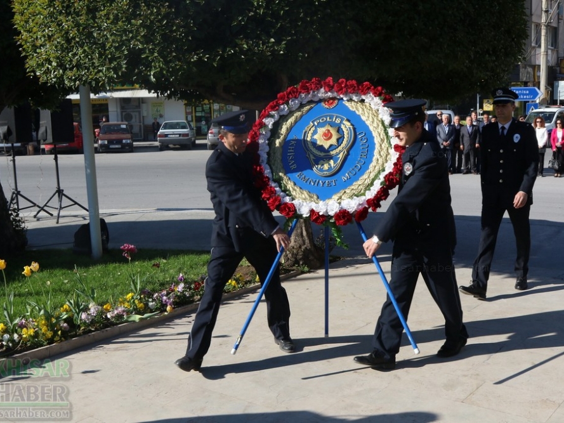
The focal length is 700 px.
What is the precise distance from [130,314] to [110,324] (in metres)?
0.23

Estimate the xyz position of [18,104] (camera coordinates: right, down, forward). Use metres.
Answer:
(-3.74, -1.51, 9.91)

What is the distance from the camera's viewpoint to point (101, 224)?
31.8 ft

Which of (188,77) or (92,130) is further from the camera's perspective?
(92,130)

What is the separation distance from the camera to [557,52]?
170 feet

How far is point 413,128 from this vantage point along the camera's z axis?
5.01 meters

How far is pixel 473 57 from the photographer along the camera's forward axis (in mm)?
7270

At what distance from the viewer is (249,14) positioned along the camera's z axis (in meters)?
6.37

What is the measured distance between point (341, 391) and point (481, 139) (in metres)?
3.61

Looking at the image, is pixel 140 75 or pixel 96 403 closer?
pixel 96 403

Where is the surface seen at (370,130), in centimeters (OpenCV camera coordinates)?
(66, -60, 516)

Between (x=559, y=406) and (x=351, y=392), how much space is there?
132cm

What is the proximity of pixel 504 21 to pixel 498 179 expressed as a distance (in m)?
1.89

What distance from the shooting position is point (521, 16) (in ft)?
25.8

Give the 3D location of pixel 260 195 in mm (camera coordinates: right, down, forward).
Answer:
(-165, -121, 5334)

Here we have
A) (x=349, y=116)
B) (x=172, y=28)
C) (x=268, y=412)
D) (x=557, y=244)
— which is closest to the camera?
(x=268, y=412)

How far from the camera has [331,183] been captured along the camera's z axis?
5.16 m

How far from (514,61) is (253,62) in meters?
3.37

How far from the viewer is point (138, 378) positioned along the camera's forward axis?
507cm

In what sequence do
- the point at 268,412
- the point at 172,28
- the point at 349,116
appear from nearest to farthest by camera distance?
the point at 268,412 < the point at 349,116 < the point at 172,28

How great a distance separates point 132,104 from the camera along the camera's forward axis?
1775 inches

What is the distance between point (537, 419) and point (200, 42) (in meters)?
4.30
